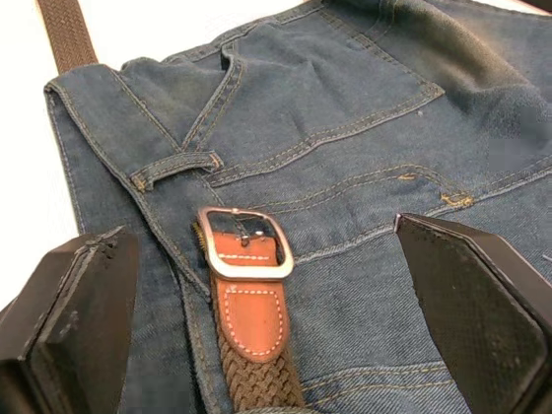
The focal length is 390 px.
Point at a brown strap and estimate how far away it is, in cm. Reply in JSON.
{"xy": [64, 23], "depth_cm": 34.4}
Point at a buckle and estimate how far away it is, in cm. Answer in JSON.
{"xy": [231, 272], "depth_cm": 16.9}
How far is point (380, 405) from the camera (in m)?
0.16
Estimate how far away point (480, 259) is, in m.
0.07
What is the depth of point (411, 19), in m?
0.31
